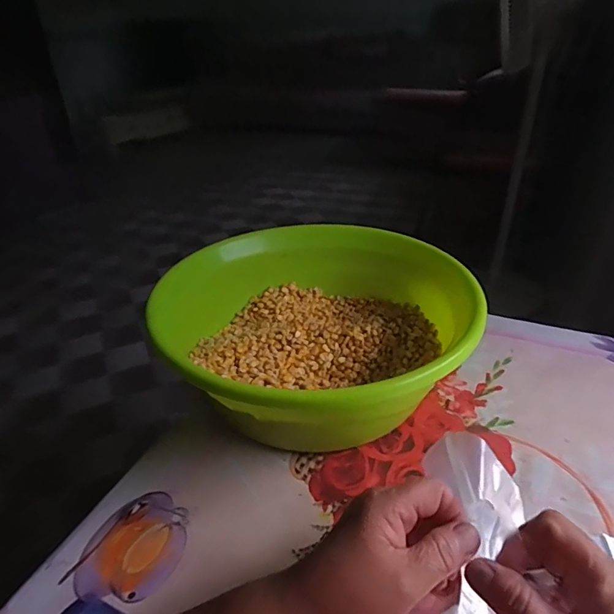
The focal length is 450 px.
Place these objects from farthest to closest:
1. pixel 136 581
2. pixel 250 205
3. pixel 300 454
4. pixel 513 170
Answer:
pixel 250 205 → pixel 513 170 → pixel 300 454 → pixel 136 581

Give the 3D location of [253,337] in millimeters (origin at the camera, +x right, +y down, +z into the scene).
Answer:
(-65, 38, 561)

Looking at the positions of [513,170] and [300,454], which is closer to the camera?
[300,454]

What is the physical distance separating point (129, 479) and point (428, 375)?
306 mm

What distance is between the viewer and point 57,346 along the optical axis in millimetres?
1553

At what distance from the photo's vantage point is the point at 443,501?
0.284m

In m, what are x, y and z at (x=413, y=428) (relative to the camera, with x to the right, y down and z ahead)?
(0.114, 0.131, 0.490)

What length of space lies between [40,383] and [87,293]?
0.596m

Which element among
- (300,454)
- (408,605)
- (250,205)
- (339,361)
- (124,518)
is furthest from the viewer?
(250,205)

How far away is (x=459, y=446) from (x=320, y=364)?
24.3cm

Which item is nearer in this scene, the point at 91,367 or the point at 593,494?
the point at 593,494

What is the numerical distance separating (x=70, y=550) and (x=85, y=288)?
180.6 cm

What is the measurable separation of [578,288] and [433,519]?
1.302 m

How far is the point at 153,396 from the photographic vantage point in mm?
1337

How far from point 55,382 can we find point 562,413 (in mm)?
1512

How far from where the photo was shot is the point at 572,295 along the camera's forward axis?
55.54 inches

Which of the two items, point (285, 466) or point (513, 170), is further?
point (513, 170)

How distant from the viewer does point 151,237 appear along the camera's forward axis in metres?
2.240

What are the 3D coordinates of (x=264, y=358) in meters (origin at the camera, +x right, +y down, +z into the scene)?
(-0.050, 0.061, 0.533)

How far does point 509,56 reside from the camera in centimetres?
127.9

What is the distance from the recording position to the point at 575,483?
16.80 inches

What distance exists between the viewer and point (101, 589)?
360 mm

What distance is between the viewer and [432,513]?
0.283 m
